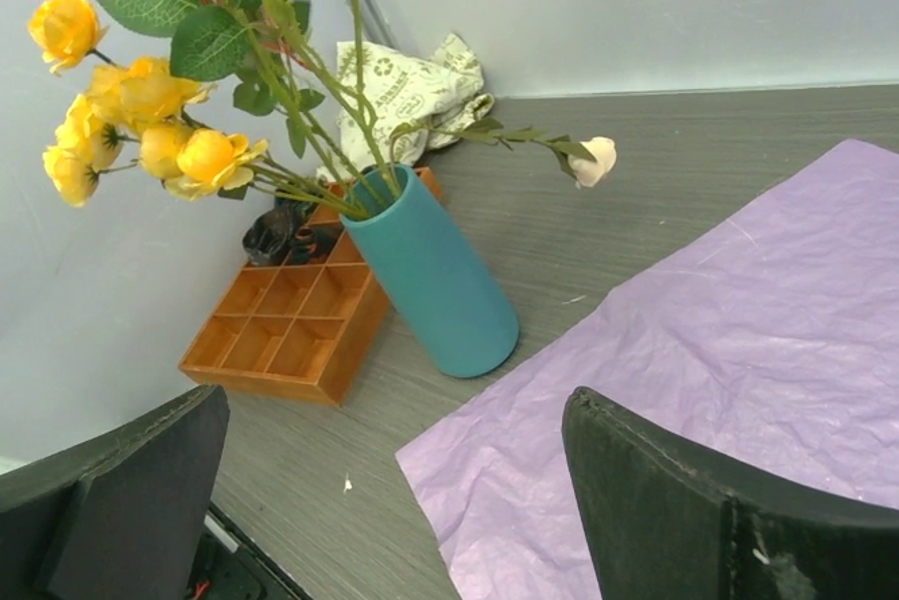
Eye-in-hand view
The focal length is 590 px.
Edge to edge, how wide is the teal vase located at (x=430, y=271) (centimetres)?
8.3 centimetres.
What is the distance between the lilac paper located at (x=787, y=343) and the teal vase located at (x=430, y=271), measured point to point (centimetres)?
28.8 centimetres.
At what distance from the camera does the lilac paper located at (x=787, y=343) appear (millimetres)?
455 millimetres.
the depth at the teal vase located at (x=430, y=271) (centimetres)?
48.9 centimetres.
